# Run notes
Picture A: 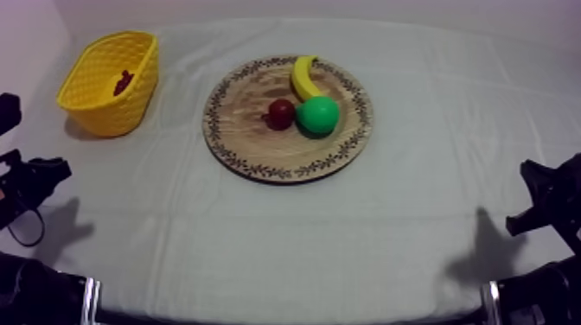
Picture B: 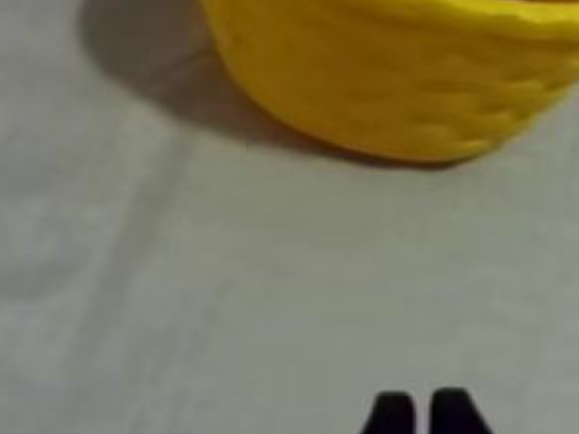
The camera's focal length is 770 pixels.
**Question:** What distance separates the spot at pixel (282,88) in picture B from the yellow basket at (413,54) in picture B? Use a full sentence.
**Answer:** The spot at pixel (282,88) in picture B and the yellow basket at (413,54) in picture B sit about 6.5cm from each other.

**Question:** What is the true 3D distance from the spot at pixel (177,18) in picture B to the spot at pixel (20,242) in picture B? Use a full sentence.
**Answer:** From the spot at pixel (177,18) in picture B to the spot at pixel (20,242) in picture B it is 13.8cm.

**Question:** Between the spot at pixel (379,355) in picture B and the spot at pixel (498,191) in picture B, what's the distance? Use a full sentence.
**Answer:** A straight line from the spot at pixel (379,355) in picture B to the spot at pixel (498,191) in picture B would be 9.4cm long.

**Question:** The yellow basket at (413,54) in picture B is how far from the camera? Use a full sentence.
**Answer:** Judging by eye, the yellow basket at (413,54) in picture B is 25.6cm from the camera.

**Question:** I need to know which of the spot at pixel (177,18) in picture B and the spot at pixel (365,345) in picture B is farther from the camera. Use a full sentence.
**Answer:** For the spot at pixel (177,18) in picture B versus the spot at pixel (365,345) in picture B, the deeper object is the spot at pixel (177,18) in picture B.

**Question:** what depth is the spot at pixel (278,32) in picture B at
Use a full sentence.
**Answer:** The distance from the camera to the spot at pixel (278,32) in picture B comes out to 27.4cm.

